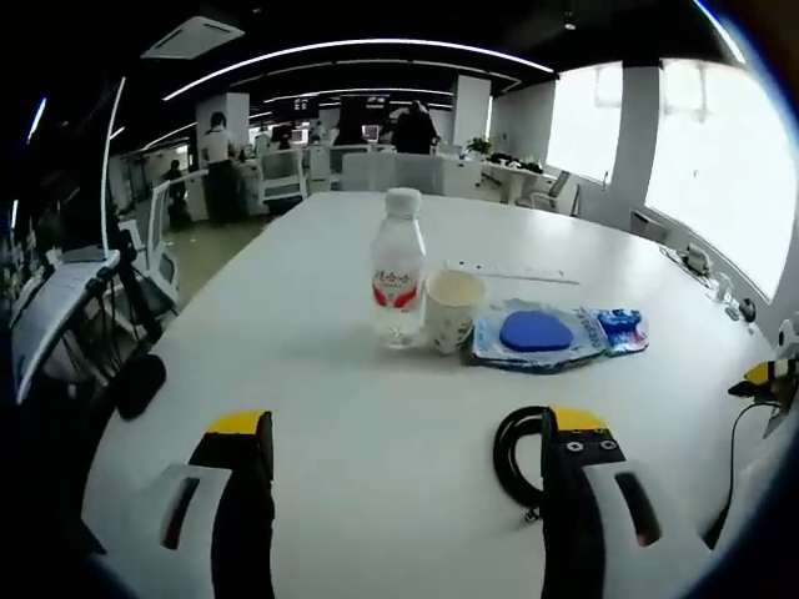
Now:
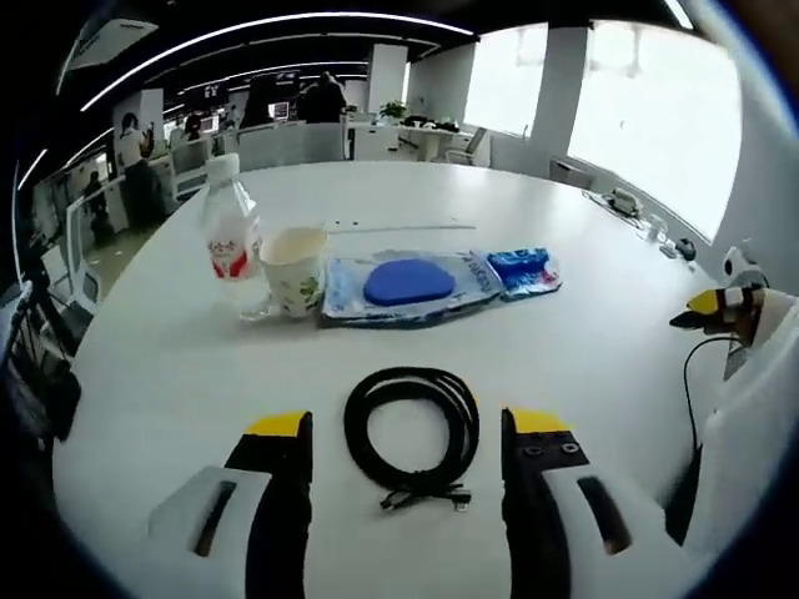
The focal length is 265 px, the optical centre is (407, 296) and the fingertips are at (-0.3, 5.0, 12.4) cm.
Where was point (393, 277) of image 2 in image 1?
[524, 326]
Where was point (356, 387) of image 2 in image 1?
[505, 420]
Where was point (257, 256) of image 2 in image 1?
[425, 292]
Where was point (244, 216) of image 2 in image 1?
[421, 254]
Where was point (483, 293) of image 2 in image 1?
[594, 349]
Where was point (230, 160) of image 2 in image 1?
[413, 197]
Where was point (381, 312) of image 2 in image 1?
[518, 357]
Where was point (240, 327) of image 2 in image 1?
[384, 353]
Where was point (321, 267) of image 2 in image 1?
[478, 311]
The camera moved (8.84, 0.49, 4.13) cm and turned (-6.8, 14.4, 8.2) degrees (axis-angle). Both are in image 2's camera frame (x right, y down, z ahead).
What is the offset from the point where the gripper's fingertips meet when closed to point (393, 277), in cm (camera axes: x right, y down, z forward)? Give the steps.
Match in image 1: (524, 326)
Lens distortion: too large to triangulate
Depth by eye ≈ 31.7 cm
Right of the camera = (x - centre x) · depth / focal length = (393 - 407) · 31.7 / 265 = -1.7 cm
Down from the camera = (y - centre y) · depth / focal length = (277 - 296) · 31.7 / 265 = -2.3 cm
From the fingertips = (right, down, depth) - fingertips = (-1.7, -2.3, 31.7) - (-0.3, 5.0, 12.4) = (-1.4, -7.3, 19.3) cm
Between the fingers? no
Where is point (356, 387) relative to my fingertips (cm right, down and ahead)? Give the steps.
Match in image 1: (505, 420)
Lens distortion: too large to triangulate
Depth by eye ≈ 20.6 cm
Right of the camera ≈ -4.2 cm
Down from the camera ≈ 7.5 cm
From the fingertips = (right, down, depth) - fingertips = (-4.2, 7.5, 20.6) - (-0.3, 5.0, 12.4) = (-3.9, 2.5, 8.2) cm
Between the fingers? no
